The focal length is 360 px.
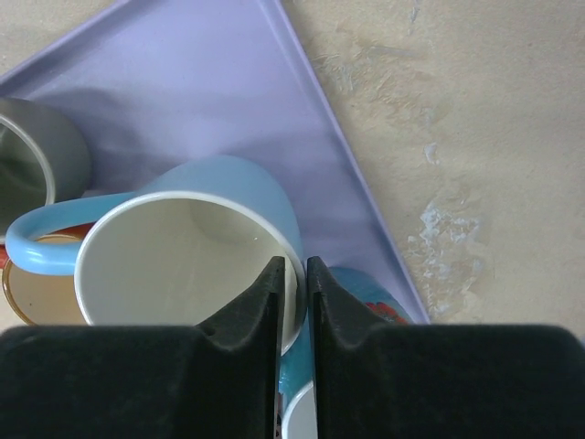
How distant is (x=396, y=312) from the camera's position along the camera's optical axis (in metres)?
0.184

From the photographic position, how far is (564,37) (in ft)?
0.655

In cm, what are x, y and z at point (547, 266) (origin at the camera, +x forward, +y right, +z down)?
(25.6, 17.9, 3.0)

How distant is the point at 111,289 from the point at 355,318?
0.341 ft

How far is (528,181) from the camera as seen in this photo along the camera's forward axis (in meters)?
0.231

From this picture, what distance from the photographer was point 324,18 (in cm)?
19.1

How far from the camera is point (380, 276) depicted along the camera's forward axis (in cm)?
24.8

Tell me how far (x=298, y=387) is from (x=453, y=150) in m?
0.165

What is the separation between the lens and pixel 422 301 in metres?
0.261

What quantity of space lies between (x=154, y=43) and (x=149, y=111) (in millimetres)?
35

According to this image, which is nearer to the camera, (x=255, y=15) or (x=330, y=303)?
(x=330, y=303)

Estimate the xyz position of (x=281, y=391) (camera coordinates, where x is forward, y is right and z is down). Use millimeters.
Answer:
(167, -8, 78)

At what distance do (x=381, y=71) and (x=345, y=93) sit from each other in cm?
2.4

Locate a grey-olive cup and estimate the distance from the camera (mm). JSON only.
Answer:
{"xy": [37, 155], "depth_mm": 154}

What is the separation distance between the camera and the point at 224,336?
0.071 metres

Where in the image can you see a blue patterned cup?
[366, 297]

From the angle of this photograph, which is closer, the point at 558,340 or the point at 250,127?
the point at 558,340

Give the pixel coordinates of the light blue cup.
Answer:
(228,178)

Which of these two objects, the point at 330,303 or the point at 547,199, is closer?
the point at 330,303

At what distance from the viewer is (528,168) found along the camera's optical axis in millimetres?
227
